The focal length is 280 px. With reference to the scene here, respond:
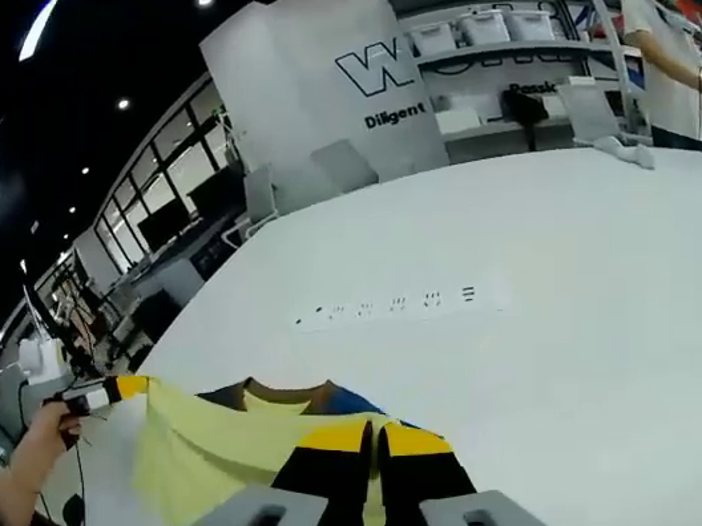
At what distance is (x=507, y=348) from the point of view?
0.212 meters

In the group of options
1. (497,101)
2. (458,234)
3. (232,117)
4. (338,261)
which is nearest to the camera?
(458,234)

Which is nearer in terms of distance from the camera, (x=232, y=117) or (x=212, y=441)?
(x=212, y=441)

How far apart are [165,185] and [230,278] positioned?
4039 millimetres

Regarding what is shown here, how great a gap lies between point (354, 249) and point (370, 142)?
2.098m

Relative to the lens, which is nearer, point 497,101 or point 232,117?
point 497,101

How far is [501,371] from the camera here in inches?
7.73

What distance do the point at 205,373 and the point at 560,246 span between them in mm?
542

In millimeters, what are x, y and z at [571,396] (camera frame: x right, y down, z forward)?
(166, 96, 145)

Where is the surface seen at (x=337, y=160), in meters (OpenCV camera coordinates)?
(-0.098, -0.685, 1.771)

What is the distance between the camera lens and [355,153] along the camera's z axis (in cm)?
193.1

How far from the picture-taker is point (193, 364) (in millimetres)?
407

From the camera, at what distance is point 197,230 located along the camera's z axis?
233.8 centimetres

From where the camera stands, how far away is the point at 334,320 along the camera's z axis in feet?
1.158

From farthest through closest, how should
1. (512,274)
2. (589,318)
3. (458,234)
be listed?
(458,234) → (512,274) → (589,318)

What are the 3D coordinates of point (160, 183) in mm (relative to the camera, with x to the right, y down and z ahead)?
(-2995, -1326, 3544)

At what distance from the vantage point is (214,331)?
0.477 m

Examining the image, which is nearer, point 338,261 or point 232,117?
point 338,261

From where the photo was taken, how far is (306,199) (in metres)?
2.517

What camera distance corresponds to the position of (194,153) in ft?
10.412

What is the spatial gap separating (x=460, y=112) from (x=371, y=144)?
3.191ft

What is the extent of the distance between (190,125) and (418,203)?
3721 mm

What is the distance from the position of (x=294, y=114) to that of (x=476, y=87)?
5.073 ft
